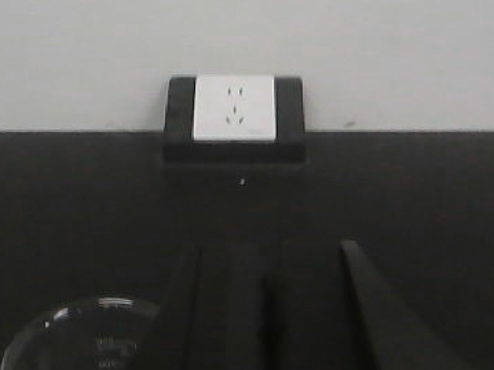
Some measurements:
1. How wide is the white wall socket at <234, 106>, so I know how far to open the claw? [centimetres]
around 8.5 centimetres
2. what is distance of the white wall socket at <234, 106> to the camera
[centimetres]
around 72.2 centimetres
